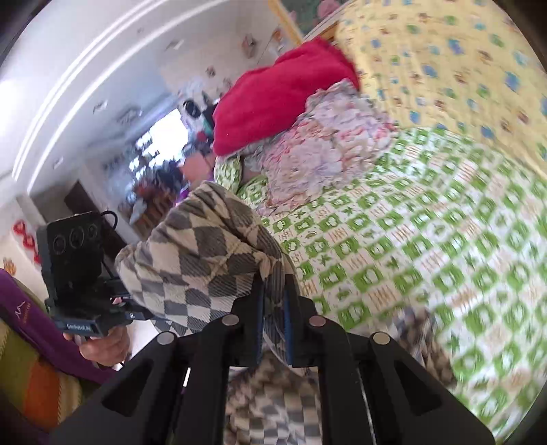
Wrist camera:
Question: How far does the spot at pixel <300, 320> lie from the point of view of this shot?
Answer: The depth is 3.2 inches.

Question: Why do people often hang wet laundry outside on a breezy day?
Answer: Moving air carries moisture away, so the laundry dries faster.

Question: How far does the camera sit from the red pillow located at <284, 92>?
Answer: Around 20.5 inches.

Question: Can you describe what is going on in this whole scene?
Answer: A black gripper, with a person's hand visible beside it, is reaching over a bed or couch covered in patterned fabrics. A red pillow and a floral pillow or cloth lie at the far end, and a yellow spotted fabric is on the right. The rest of the room looks warped and blurry in the background.

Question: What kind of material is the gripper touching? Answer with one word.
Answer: Fabric

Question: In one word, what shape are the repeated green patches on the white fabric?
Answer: Diamond

